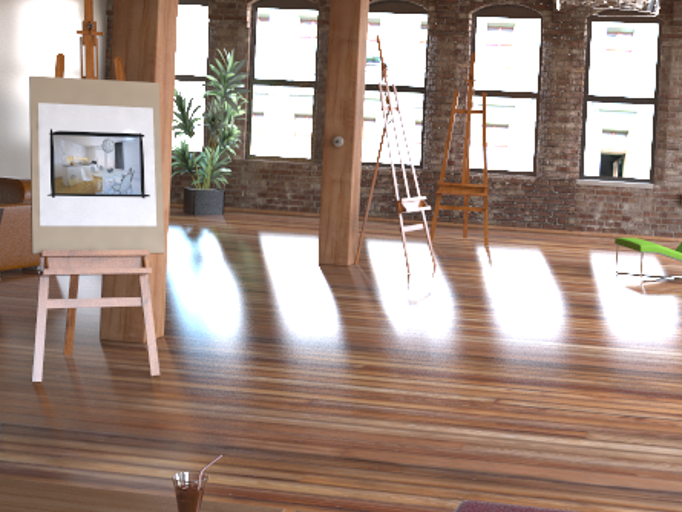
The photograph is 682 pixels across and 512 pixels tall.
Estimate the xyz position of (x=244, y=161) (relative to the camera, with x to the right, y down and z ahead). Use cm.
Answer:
(-125, -124, 1790)

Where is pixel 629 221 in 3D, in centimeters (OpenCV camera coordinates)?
(356, -42, 1657)

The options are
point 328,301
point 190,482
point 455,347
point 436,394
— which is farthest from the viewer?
point 328,301

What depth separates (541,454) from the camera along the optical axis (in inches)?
238

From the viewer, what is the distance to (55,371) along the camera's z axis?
24.5 ft

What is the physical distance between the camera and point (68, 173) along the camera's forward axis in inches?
291

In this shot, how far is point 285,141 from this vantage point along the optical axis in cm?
1788

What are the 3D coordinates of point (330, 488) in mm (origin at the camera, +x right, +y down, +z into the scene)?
(-36, 907, 5441)

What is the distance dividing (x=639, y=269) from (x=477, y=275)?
1.99m

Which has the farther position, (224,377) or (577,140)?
(577,140)

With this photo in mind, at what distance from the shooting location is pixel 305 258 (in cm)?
1306

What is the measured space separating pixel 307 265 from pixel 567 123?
549 centimetres

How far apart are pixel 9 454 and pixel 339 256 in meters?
6.95

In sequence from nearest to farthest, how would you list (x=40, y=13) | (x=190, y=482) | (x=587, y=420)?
1. (x=190, y=482)
2. (x=587, y=420)
3. (x=40, y=13)

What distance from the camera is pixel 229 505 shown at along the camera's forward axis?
3.32m

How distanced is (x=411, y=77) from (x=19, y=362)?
34.2ft

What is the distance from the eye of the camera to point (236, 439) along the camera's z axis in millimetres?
6165

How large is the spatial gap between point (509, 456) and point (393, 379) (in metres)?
1.64

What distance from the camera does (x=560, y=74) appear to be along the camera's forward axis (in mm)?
16613

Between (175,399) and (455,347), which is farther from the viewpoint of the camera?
(455,347)

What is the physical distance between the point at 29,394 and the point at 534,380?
8.87 feet

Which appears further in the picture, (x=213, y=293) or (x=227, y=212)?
(x=227, y=212)

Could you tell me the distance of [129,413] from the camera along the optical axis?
6594mm
